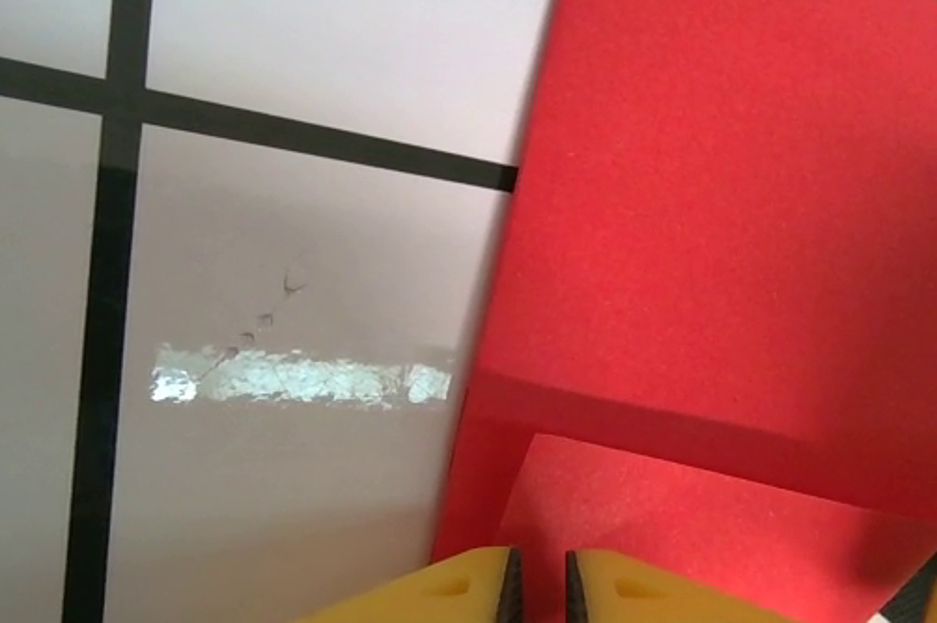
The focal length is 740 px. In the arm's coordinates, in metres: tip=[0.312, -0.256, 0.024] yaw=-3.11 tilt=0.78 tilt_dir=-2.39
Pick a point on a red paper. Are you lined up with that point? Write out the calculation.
Red paper: pixel (727, 299)
Going straight down, the gripper lands at: (481, 553)
Error right in the picture ≈ 0.051 m
Error up in the picture ≈ 0.037 m
Picture right, in the arm's axes = (cos(yaw), sin(yaw)) = (cos(-3.11), sin(-3.11)) = (-1.000, -0.032)
Picture up, in the arm's axes = (-sin(yaw), cos(yaw)) = (0.032, -1.000)
Move = error right × picture right + error up × picture up = 0.051 × (-1.000, -0.032) + 0.037 × (0.032, -1.000) = (-0.050, -0.039) m
Goal = tip + move = (0.312, -0.256) + (-0.050, -0.039) = (0.262, -0.295) m
Length of the move = √((-0.050)² + (-0.039)²) = 0.063 m
Lined up (within 0.02 m)? 0.063 ≥ 0.02, so no
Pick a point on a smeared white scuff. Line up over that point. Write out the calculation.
Smeared white scuff: pixel (208, 373)
Going straight down, the gripper lands at: (481, 553)
Error right in the picture ≈ -0.037 m
Error up in the picture ≈ 0.027 m
Picture right, in the arm's axes = (cos(yaw), sin(yaw)) = (cos(-3.11), sin(-3.11)) = (-1.000, -0.032)
Picture up, in the arm's axes = (-sin(yaw), cos(yaw)) = (0.032, -1.000)
Move = error right × picture right + error up × picture up = -0.037 × (-1.000, -0.032) + 0.027 × (0.032, -1.000) = (0.038, -0.026) m
Goal = tip + move = (0.312, -0.256) + (0.038, -0.026) = (0.350, -0.282) m
Length of the move = √(0.038² + (-0.026)²) = 0.046 m
Lined up before the move (within 0.02 m)? 0.046 ≥ 0.02, so no
